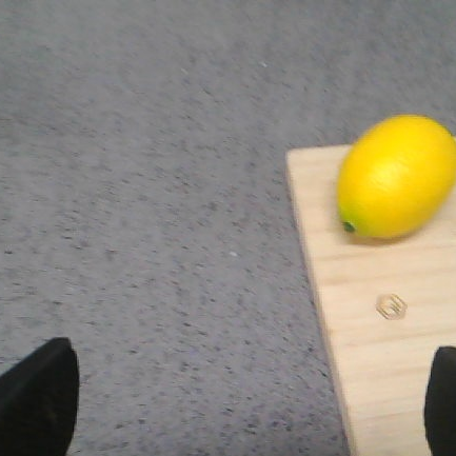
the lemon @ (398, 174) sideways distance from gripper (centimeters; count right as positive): 8
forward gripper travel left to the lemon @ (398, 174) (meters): 0.19
